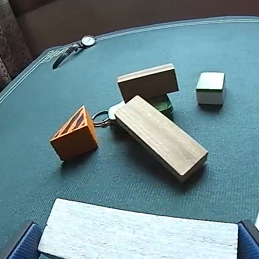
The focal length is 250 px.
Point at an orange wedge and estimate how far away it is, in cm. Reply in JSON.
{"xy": [75, 135], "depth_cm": 23.7}
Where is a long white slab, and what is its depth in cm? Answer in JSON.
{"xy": [142, 246], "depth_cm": 9.8}
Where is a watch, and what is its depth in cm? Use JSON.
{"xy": [73, 48], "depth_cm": 49.3}
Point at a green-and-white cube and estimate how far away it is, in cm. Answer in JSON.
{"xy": [211, 87], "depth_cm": 24.7}
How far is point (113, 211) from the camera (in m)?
0.11
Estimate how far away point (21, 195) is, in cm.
23.4
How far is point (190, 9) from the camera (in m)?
0.62
